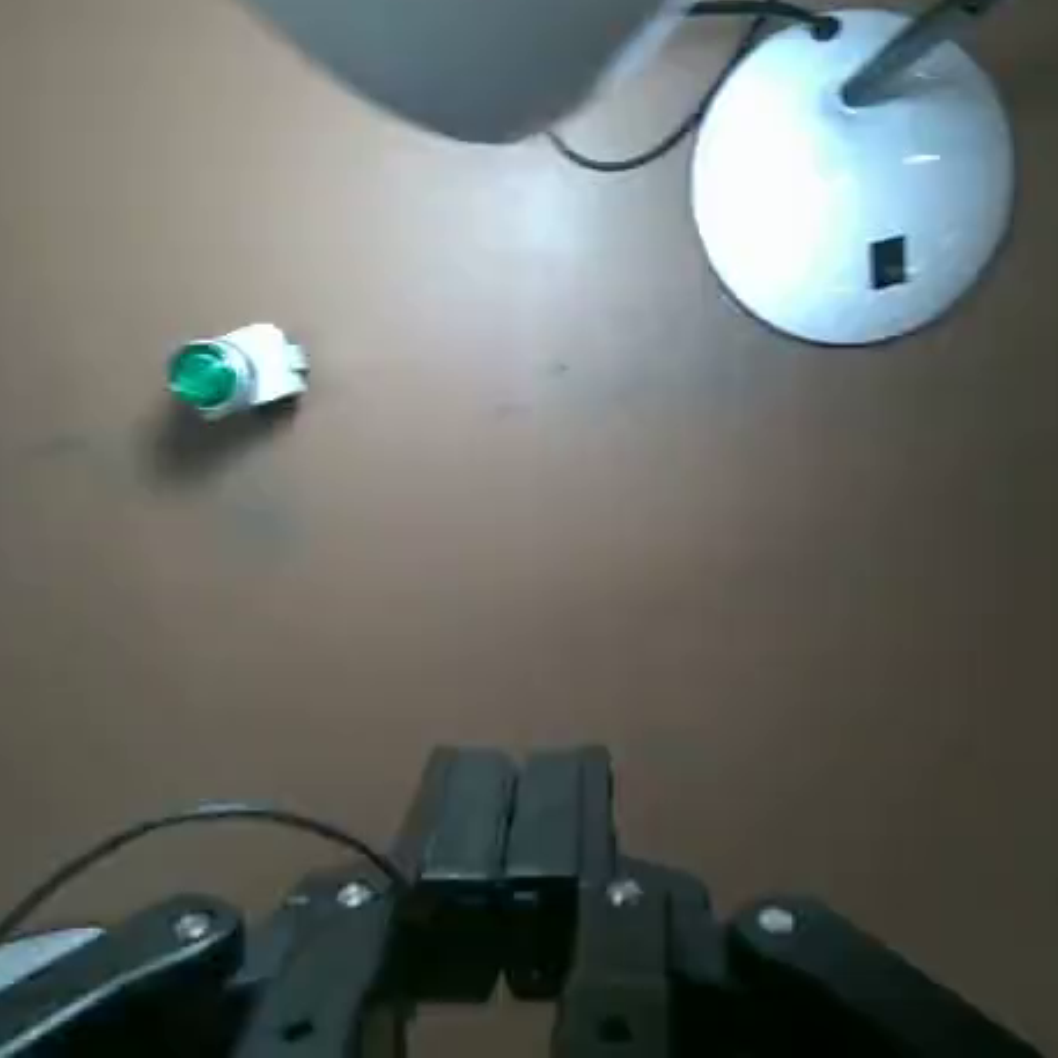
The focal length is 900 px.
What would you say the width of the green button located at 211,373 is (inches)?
I'd put it at 1.2 in.
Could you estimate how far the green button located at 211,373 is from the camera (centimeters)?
Estimated at 32.8 cm.
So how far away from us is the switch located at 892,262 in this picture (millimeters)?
That's 381 mm.
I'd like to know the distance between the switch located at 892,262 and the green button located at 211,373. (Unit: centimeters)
roughly 28.0 cm
